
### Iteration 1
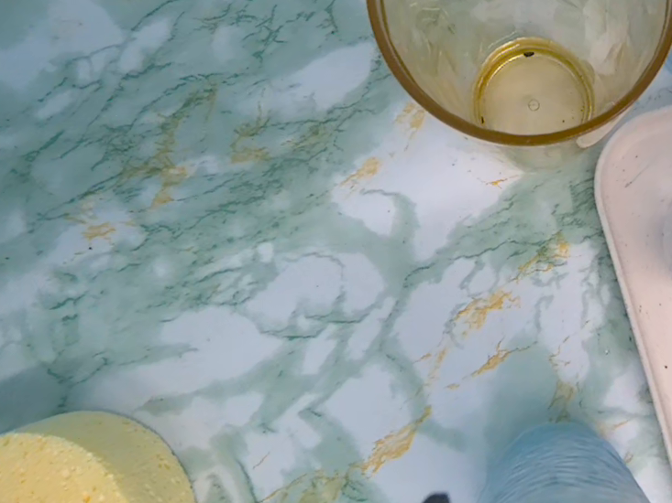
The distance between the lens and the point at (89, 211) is 34.4 cm.

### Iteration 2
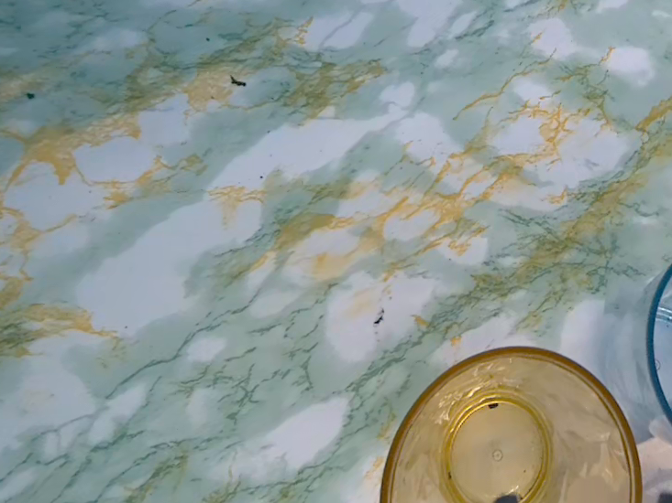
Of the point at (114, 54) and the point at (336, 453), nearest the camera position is the point at (336, 453).

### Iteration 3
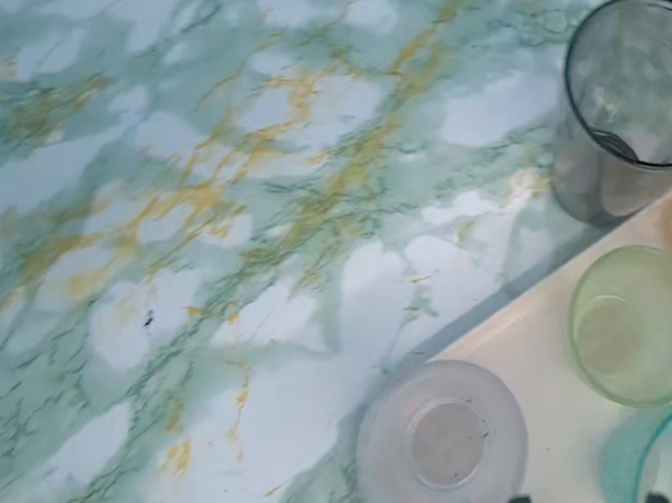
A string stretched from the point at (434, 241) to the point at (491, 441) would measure 13.7 cm.
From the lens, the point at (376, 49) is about 42.0 cm away.
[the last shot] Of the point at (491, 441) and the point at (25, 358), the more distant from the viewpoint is the point at (25, 358).
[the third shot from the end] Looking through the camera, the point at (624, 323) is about 26.7 cm away.
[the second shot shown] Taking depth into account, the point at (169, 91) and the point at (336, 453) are 21.4 cm apart.
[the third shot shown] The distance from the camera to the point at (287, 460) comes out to 37.6 cm.
